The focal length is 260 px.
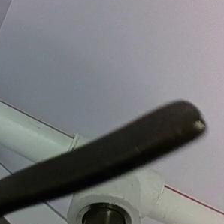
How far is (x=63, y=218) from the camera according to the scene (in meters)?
0.65

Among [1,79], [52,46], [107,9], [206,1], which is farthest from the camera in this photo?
[1,79]

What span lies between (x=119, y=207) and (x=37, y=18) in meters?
0.64

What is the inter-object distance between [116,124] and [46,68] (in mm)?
234

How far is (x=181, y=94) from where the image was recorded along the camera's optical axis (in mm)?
553

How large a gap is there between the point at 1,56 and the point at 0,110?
0.63 metres

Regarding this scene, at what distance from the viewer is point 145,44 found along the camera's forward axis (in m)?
0.57

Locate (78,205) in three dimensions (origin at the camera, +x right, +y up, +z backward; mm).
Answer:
(-15, -46, -121)

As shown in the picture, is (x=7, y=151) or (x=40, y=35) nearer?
(x=40, y=35)

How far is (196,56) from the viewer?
53.6 cm

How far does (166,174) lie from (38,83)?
39.4cm

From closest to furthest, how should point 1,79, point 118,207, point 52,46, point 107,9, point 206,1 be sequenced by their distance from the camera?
point 118,207 → point 206,1 → point 107,9 → point 52,46 → point 1,79

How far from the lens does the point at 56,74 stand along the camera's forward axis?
25.27 inches

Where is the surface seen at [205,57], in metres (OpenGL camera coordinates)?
(0.205, 0.116, -0.530)

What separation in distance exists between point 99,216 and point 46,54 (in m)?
0.59

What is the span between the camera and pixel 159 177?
159mm

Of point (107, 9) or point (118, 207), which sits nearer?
point (118, 207)

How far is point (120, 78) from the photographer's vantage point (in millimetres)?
591

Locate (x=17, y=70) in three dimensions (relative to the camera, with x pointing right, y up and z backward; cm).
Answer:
(-25.9, 11.7, -67.9)

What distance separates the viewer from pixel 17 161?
0.69m

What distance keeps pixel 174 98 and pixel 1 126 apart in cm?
46.5

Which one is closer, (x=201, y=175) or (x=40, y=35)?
(x=201, y=175)

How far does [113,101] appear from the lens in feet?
1.97
